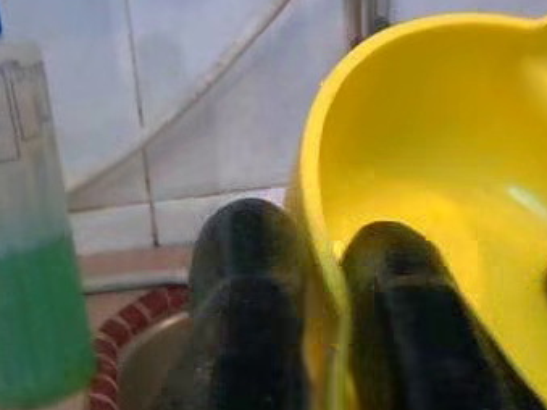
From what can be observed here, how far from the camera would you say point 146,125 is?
46.3 cm

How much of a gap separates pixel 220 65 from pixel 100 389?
22.3cm

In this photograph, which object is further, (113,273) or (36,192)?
(113,273)

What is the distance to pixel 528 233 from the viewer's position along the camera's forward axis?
6.86 inches

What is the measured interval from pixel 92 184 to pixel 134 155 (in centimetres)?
3.6

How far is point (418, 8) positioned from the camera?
0.49 m

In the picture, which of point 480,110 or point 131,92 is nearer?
point 480,110

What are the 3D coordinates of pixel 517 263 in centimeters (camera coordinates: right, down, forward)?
(6.4, 1.6, 17.0)

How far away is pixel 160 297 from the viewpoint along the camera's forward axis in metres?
0.42

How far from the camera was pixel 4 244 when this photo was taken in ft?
0.92

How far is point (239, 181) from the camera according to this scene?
49.3 centimetres

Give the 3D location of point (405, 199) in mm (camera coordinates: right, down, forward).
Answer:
(35, -1, 171)

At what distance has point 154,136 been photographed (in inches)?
17.87

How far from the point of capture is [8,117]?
0.27 m

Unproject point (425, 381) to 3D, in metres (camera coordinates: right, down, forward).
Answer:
(0.015, 0.018, 0.064)

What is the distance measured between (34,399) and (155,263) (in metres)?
0.17

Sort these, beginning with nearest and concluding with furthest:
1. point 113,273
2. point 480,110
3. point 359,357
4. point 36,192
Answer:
point 359,357, point 480,110, point 36,192, point 113,273

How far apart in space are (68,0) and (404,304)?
41.7cm

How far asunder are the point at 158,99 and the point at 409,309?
16.18 inches

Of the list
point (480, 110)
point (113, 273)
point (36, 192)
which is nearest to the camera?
point (480, 110)

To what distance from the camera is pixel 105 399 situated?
325 millimetres

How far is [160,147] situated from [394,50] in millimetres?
348

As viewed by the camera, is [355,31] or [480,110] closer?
[480,110]
